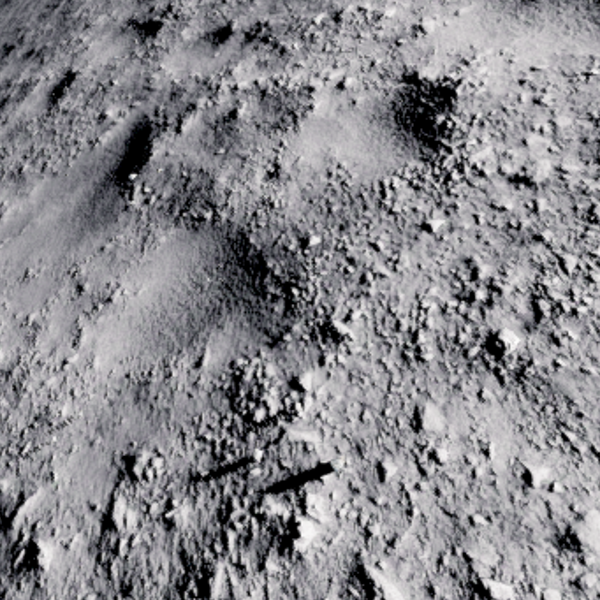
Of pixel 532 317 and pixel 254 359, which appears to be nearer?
pixel 532 317

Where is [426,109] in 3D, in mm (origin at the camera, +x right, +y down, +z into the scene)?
(578, -896, 2853)

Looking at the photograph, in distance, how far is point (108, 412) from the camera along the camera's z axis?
2336 millimetres

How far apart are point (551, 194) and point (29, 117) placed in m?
4.93

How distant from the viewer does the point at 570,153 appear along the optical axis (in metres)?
2.36

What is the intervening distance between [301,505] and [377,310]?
0.78m

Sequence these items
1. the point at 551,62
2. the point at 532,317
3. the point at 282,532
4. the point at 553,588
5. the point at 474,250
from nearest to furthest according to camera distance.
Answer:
the point at 553,588
the point at 282,532
the point at 532,317
the point at 474,250
the point at 551,62

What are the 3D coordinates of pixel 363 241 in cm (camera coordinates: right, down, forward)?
(25, -24, 244)

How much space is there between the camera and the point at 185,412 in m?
2.19

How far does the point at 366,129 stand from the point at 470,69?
0.55 meters

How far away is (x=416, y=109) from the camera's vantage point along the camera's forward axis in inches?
114

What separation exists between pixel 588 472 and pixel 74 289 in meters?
2.52

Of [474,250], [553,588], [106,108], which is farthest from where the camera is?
[106,108]

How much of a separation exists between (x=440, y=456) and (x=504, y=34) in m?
2.26

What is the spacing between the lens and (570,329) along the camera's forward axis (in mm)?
1885

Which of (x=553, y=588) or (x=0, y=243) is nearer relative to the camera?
(x=553, y=588)

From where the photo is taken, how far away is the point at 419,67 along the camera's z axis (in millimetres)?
3104

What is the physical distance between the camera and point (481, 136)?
2.60 metres

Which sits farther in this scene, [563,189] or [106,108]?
[106,108]

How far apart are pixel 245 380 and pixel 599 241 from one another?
1.31 meters

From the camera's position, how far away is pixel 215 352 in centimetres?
234

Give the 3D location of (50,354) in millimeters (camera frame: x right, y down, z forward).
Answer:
(-1292, 284, 2735)

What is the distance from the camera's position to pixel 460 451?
5.71 ft
